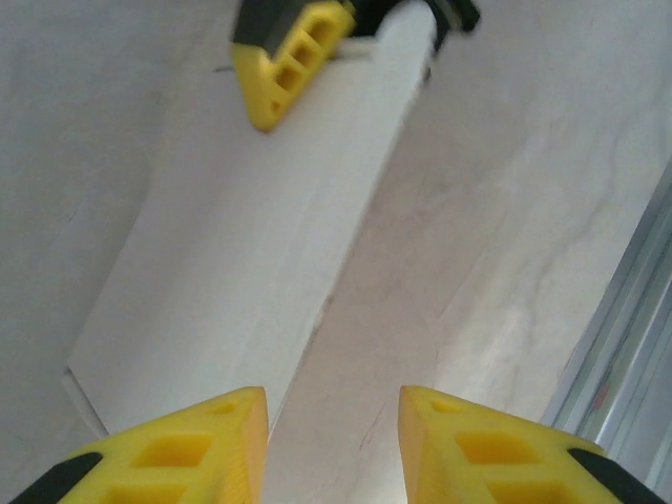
The TCP must translate sideways to align with the box @ (243, 242), by 0.037 m left.
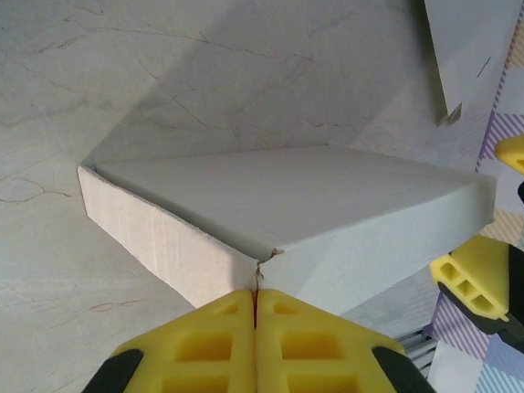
The TCP must translate sideways to align with the box @ (285, 209), by 0.011 m right.
